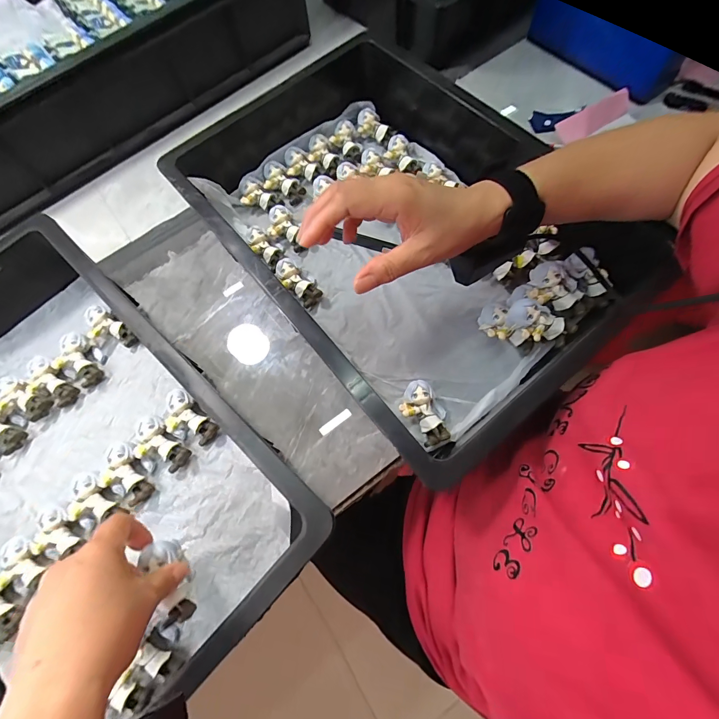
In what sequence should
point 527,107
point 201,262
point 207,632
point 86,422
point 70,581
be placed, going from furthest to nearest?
point 527,107 > point 201,262 > point 86,422 > point 207,632 > point 70,581

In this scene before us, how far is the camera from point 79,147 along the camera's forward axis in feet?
1.54

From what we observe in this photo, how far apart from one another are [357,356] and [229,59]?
505mm

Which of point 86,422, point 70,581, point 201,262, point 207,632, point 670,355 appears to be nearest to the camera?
point 70,581

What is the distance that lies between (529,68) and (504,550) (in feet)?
1.80

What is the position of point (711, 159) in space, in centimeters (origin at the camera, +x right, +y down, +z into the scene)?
(26.2, -14.9, 27.0)

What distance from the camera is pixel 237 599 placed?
0.31 meters

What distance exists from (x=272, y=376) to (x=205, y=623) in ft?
0.74

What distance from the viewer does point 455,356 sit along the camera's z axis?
0.38 meters

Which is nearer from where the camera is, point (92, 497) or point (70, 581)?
point (70, 581)

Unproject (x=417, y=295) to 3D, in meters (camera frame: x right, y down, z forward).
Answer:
(0.064, -0.070, 0.400)

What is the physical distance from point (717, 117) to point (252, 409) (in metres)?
0.45

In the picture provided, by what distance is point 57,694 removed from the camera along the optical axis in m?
0.17

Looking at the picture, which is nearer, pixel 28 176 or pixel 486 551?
pixel 486 551

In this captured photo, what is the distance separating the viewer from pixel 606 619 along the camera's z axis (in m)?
0.17

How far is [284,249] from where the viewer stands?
43.3cm

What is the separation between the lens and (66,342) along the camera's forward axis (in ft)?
1.29

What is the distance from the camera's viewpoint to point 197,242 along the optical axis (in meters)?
0.46

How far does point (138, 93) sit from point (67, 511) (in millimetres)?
501

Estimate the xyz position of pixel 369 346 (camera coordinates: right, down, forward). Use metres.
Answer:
(0.011, -0.014, 0.386)

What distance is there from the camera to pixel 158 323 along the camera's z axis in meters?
0.42

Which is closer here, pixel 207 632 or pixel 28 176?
pixel 207 632

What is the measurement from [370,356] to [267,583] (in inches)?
8.66
